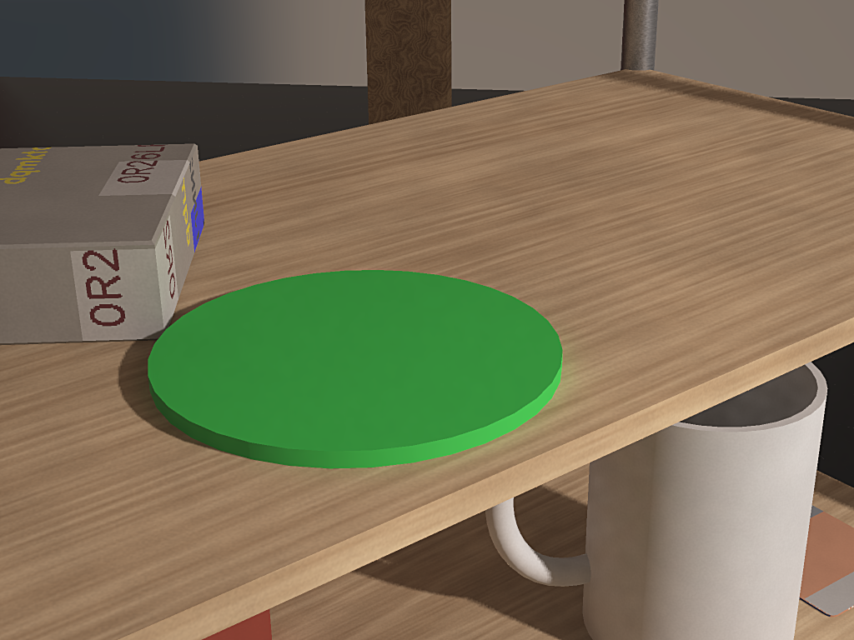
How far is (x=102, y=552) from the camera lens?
22.5cm

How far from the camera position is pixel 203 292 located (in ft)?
1.098

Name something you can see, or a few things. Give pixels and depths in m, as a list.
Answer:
- coaster [354,368]: 0.283 m

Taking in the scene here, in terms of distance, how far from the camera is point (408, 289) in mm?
324

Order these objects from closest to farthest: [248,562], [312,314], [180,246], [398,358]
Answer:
[248,562], [398,358], [312,314], [180,246]

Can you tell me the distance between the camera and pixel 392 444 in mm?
251

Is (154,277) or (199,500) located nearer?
(199,500)

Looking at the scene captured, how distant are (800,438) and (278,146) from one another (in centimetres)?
21.1

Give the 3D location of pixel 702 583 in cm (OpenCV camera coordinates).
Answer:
(8.9, 8.5, 40.4)

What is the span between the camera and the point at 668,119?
0.486 meters

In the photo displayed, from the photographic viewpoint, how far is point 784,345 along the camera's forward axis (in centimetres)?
30.0

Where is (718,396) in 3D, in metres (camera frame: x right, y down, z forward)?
(0.067, 0.018, 0.288)

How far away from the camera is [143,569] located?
8.67 inches

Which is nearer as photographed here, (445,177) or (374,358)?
(374,358)

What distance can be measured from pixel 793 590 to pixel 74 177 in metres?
0.268

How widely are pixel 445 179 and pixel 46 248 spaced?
0.161m

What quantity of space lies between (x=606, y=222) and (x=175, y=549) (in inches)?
7.76

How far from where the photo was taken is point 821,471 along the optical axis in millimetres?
2010
